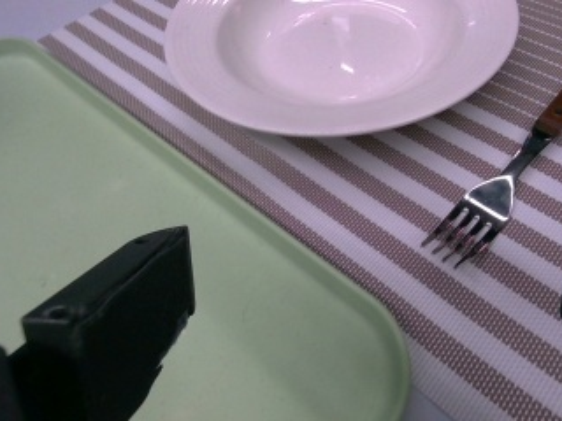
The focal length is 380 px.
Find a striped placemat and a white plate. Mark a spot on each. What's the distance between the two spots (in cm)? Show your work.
Striped placemat: pixel (359, 192), depth: about 20.2 cm
White plate: pixel (304, 67), depth: about 24.8 cm
Gap in the image plane: about 9.0 cm
Depth gap = 24.8 - 20.2 = 4.6 cm
Total distance = sqrt(gap in the image plane^2 + depth gap^2) = sqrt(9.0^2 + 4.6^2) = 10.1 cm
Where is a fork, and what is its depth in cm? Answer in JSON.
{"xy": [482, 211], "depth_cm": 18.9}
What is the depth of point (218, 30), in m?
0.24
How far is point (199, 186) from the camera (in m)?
0.21
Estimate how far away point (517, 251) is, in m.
0.18
